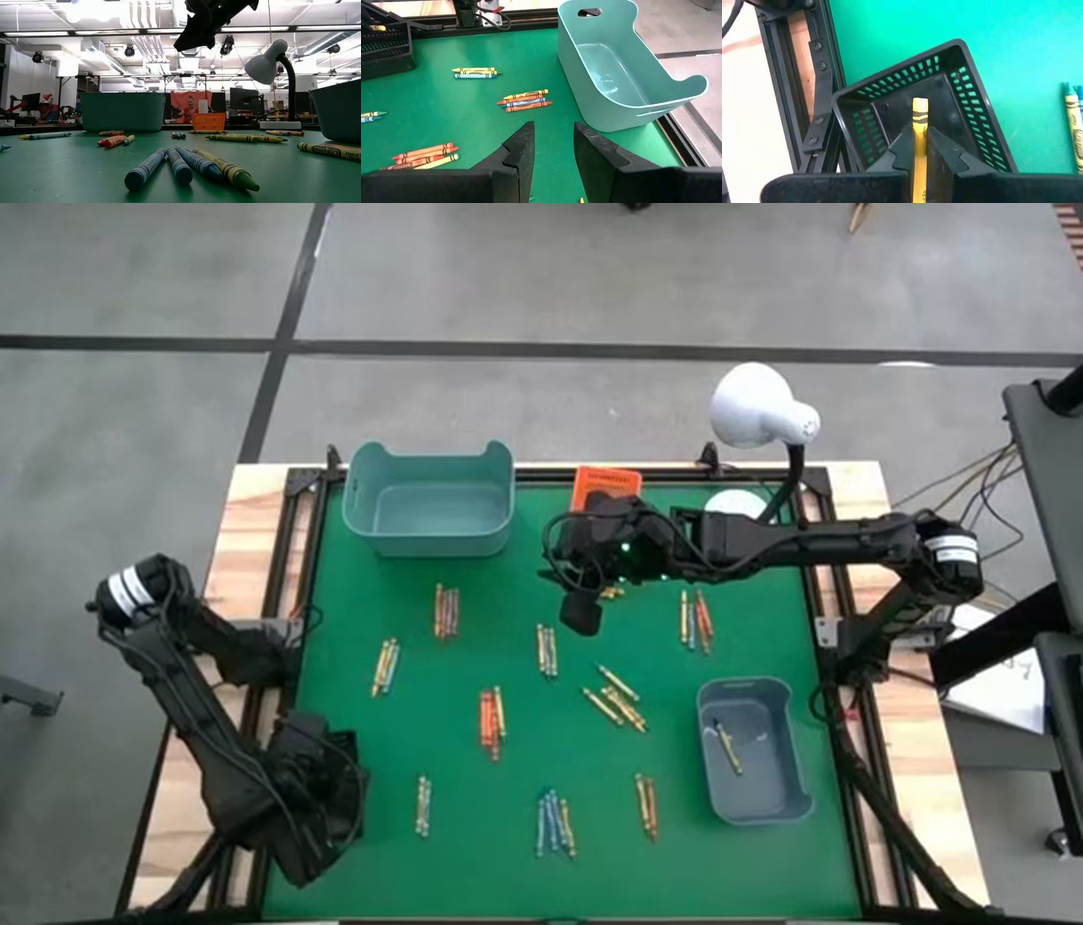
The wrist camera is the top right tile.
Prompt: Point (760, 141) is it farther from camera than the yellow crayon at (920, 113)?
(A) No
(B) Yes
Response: B

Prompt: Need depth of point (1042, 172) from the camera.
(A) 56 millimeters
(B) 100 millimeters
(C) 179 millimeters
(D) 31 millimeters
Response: C

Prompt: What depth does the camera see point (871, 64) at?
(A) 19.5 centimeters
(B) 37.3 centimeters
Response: A

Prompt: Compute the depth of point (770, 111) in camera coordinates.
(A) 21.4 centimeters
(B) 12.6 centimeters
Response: A

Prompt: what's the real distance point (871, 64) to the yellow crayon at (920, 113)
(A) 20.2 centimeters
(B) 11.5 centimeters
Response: B

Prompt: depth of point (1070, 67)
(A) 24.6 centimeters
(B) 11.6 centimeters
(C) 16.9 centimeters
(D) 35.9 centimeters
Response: C

